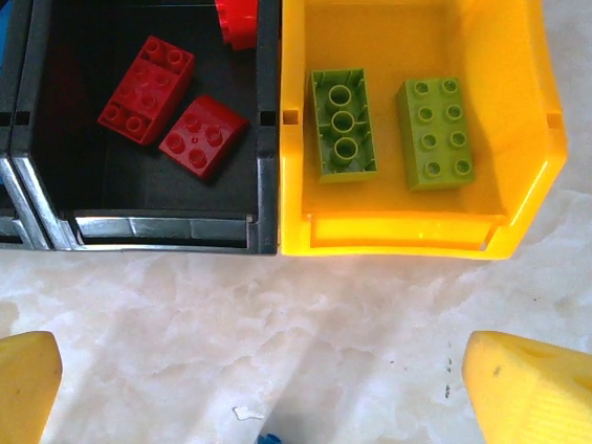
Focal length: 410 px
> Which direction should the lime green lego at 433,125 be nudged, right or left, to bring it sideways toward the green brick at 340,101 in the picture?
left
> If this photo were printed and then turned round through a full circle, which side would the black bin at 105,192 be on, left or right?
left
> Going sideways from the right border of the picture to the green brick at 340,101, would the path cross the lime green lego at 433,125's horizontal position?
yes
